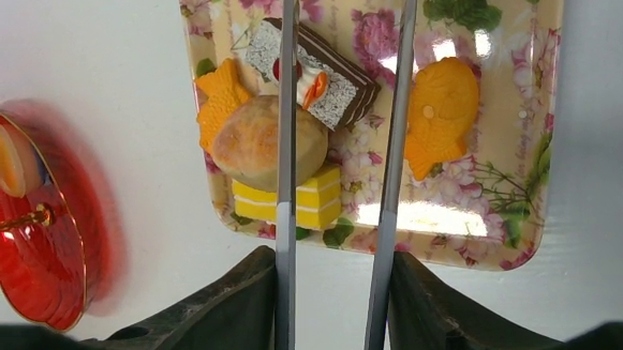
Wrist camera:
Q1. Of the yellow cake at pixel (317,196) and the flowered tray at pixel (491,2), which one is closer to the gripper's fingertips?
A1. the yellow cake

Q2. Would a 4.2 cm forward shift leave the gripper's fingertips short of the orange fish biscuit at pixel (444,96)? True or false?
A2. true

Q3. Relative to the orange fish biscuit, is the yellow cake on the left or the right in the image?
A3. left

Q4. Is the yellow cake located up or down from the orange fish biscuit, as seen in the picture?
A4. down

